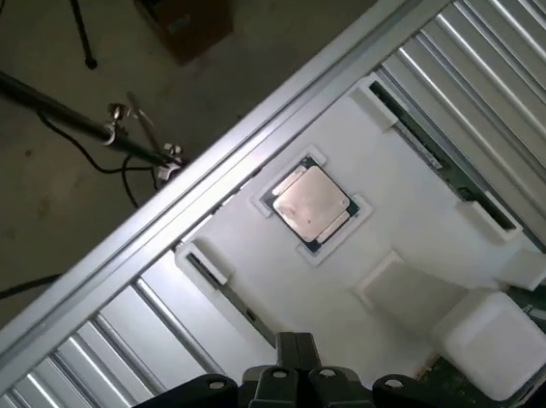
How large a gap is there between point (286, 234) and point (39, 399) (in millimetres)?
217

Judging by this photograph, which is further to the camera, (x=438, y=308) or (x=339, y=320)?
(x=339, y=320)

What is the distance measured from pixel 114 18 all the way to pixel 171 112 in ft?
1.175

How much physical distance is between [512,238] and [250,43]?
3.492ft

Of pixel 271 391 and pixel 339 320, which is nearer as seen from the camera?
pixel 271 391

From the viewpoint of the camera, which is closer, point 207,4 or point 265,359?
point 265,359

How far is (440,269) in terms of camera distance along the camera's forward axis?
27.1cm

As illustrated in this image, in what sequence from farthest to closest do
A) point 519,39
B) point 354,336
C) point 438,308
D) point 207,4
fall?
point 207,4, point 519,39, point 354,336, point 438,308

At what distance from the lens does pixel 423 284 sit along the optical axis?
206mm

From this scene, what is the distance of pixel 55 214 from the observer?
1.110 m

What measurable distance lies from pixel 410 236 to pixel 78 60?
1.222m

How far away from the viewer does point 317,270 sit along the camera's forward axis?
270 millimetres

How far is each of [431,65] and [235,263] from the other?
0.210m

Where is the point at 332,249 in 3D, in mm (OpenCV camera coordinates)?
(41, 31, 263)

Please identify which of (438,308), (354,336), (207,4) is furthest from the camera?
(207,4)

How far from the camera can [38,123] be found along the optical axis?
1132mm

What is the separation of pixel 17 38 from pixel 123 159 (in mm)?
529

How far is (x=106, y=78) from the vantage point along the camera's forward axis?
3.778 feet

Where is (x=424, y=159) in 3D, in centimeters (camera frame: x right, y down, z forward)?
(10.8, -3.2, 27.3)

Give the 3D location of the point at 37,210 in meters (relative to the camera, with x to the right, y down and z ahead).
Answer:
(-0.702, 0.020, 1.112)

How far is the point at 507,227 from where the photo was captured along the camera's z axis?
0.254 m

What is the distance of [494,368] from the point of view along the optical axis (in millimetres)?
128

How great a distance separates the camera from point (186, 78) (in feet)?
3.773
